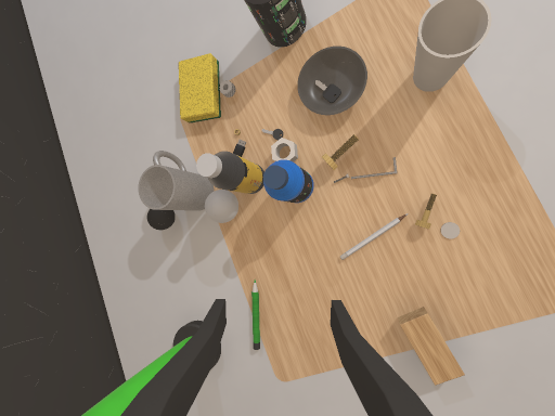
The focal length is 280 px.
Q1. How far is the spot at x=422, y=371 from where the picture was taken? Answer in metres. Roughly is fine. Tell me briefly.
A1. Roughly 0.40 meters.

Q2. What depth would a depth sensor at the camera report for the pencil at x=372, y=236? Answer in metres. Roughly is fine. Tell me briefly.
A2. 0.42 meters from the camera.

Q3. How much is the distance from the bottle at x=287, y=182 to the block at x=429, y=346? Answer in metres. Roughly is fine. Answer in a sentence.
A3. I get 0.29 meters.

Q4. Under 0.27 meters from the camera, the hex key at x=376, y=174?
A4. no

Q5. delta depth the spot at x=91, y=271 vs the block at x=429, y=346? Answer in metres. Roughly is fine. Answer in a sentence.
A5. The spot at x=91, y=271 is farther by 0.26 meters.

